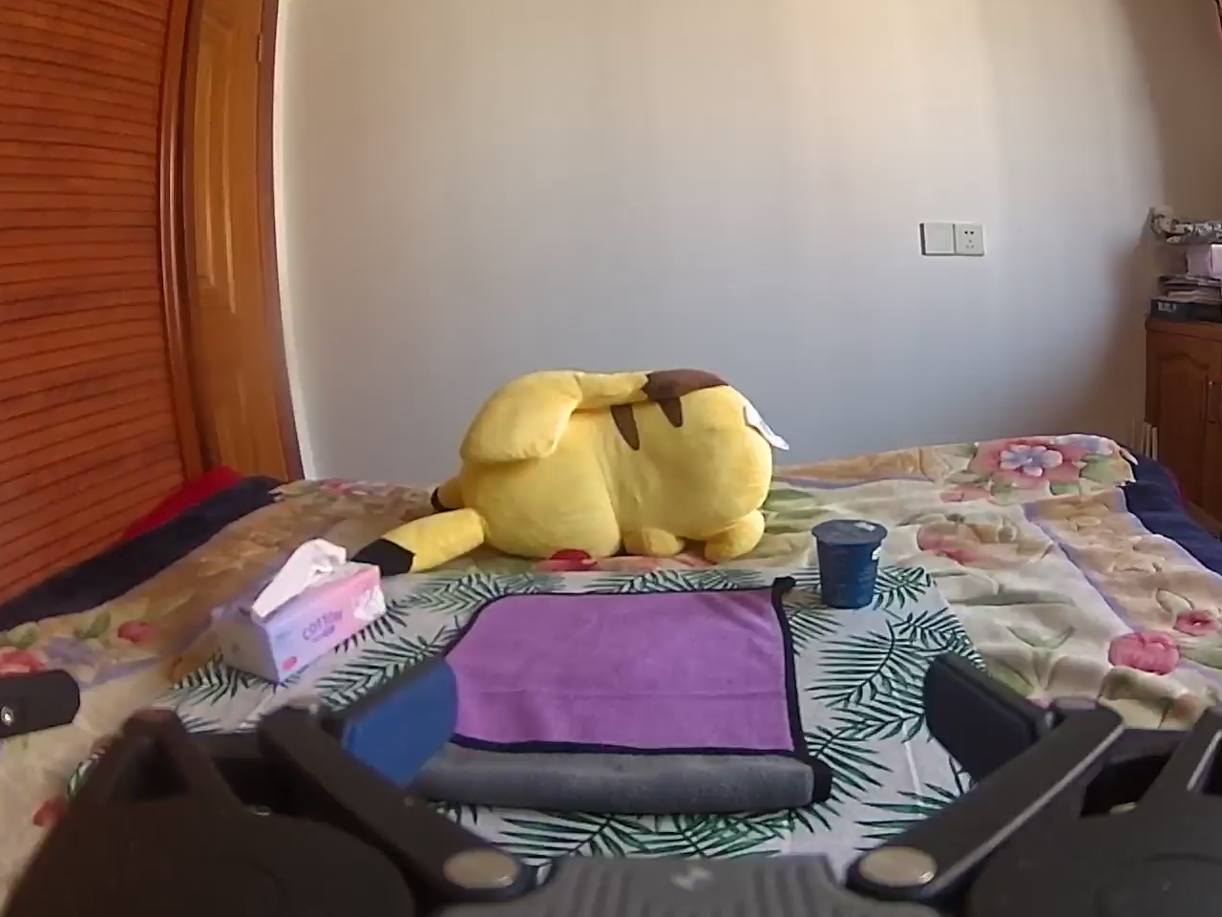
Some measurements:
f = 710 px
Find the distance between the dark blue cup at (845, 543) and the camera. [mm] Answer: about 599 millimetres
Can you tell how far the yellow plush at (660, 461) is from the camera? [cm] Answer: about 81.0 centimetres
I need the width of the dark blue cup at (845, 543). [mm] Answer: about 53 millimetres
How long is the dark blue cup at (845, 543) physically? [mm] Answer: about 79 millimetres
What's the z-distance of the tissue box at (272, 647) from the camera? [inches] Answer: about 19.5 inches
